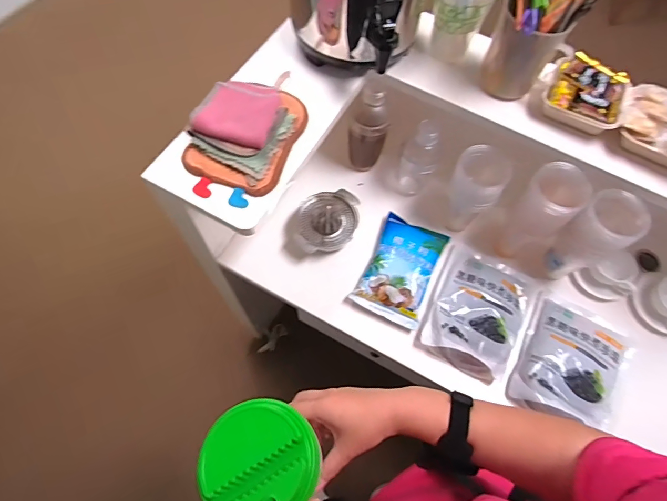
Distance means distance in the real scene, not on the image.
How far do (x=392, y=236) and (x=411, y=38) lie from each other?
37.9cm

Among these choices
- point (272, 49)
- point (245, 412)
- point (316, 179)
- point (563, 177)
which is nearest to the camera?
point (245, 412)

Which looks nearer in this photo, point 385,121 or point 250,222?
point 250,222

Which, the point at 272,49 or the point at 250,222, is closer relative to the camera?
the point at 250,222

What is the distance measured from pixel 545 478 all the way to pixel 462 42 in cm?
71.2

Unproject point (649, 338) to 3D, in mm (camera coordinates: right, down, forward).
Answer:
(660, 183, 838)

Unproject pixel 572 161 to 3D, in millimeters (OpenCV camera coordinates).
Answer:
(412, -153, 697)

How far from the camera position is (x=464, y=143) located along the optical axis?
2.585 ft

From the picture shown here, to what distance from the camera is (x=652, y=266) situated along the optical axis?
90.7cm

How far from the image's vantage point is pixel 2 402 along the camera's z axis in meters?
1.81

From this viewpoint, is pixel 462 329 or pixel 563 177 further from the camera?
pixel 462 329

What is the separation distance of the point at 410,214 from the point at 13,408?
1.95 meters

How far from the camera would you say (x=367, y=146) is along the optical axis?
34.99 inches

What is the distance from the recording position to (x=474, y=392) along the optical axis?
2.659 ft

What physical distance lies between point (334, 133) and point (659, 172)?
62.2 centimetres

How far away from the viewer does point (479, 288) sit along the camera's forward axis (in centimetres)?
82.3

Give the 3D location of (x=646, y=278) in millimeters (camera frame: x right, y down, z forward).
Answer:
(639, 57, 819)

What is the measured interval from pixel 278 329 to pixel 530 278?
0.94 metres

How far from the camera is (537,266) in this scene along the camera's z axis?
88.3 centimetres

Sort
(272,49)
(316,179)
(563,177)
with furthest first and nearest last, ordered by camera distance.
(316,179)
(272,49)
(563,177)

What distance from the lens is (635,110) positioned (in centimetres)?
68.8

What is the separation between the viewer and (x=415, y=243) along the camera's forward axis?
861 mm

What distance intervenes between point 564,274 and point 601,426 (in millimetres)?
302
